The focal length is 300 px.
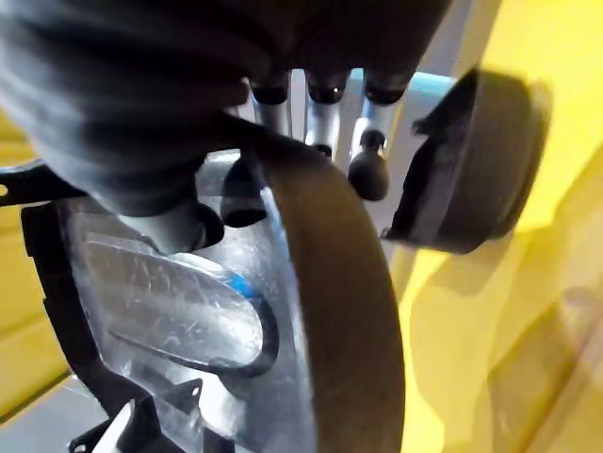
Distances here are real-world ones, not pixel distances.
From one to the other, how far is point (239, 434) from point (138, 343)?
0.334ft

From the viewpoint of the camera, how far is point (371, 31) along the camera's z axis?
73 millimetres

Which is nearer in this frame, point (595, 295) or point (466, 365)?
point (595, 295)

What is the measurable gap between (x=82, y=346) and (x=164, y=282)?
16.0cm

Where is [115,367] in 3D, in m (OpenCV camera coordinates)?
(-0.154, 0.114, 0.269)

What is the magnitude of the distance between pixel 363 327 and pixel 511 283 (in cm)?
17.8

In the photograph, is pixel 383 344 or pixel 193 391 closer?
pixel 383 344

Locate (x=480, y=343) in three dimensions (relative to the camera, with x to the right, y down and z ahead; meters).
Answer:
(0.144, 0.076, 0.221)

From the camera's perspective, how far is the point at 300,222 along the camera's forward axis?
0.237 feet

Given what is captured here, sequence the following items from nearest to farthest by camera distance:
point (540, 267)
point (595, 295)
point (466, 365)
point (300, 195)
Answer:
point (300, 195) → point (595, 295) → point (540, 267) → point (466, 365)

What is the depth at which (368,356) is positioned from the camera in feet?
0.252

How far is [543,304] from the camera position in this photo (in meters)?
0.164

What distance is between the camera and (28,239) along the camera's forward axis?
26.0 cm

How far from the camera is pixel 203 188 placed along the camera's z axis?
0.328 feet

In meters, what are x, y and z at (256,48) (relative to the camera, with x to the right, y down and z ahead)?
(-0.006, -0.040, 0.062)

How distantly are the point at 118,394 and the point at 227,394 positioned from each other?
0.414 feet

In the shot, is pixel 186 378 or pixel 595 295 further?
pixel 186 378

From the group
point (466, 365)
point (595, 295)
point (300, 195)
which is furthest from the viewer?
point (466, 365)

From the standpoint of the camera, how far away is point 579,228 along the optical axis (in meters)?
0.146

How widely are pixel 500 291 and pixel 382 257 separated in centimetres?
17.1

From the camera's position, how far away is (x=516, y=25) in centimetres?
27.3

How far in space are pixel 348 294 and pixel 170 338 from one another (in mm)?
184

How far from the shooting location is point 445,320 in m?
0.298
